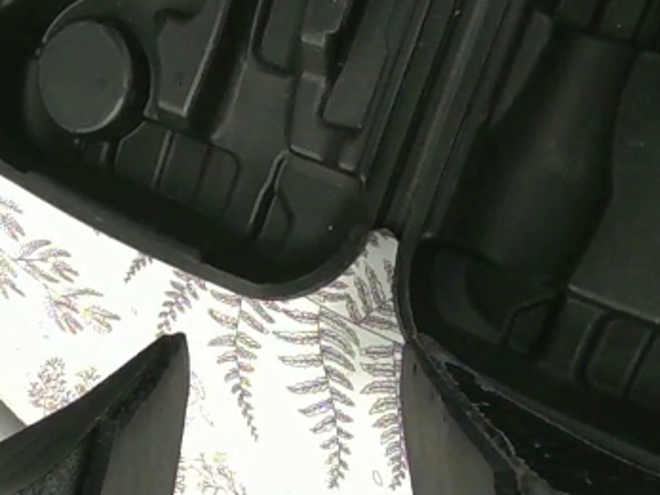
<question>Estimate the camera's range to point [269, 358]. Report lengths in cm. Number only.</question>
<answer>23.4</answer>
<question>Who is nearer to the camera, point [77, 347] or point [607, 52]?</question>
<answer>point [607, 52]</answer>
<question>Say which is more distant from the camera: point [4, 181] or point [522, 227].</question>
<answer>point [4, 181]</answer>
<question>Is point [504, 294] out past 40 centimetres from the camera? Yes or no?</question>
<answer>No</answer>
